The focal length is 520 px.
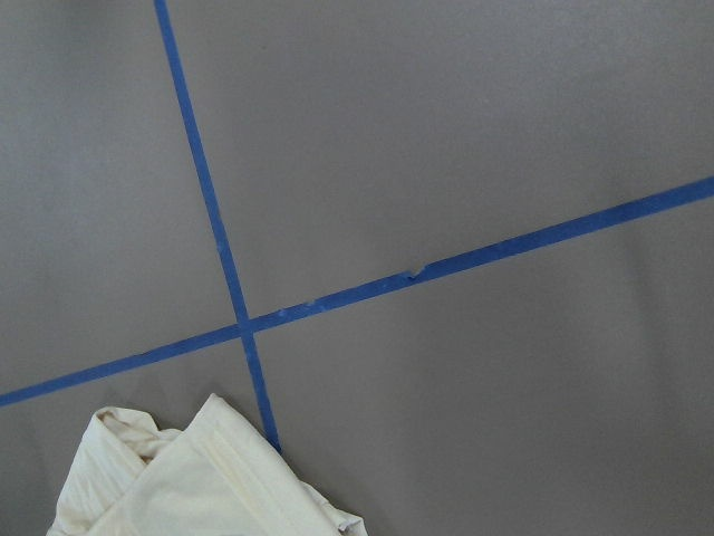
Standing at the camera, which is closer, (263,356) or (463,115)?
(463,115)

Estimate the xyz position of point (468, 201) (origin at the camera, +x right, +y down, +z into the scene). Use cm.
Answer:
(6.7, -3.9, 31.4)

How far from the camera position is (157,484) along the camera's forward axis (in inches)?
14.98

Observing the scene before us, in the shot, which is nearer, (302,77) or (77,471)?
(302,77)

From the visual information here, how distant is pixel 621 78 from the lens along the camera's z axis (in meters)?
0.288

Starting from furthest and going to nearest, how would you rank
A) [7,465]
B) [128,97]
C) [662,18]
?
[7,465]
[128,97]
[662,18]

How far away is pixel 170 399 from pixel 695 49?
408mm

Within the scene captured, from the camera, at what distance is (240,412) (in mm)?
371

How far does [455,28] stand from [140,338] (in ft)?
1.044

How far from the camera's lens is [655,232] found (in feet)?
0.923

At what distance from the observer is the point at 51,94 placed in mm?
438

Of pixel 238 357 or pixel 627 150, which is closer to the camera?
pixel 627 150

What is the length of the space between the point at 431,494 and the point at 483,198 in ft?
0.610

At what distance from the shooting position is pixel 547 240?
29.9cm

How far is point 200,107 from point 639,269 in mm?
314

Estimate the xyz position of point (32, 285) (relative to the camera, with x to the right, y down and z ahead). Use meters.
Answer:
(-0.279, 0.016, 0.442)

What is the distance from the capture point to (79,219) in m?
0.424

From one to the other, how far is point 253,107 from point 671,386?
315 mm

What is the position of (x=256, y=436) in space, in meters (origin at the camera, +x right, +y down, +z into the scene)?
(-0.070, 0.116, 0.354)

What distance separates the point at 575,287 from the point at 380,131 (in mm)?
153

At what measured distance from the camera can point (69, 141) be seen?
0.430 metres

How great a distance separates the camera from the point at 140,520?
386mm

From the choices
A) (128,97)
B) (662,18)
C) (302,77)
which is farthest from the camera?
(128,97)
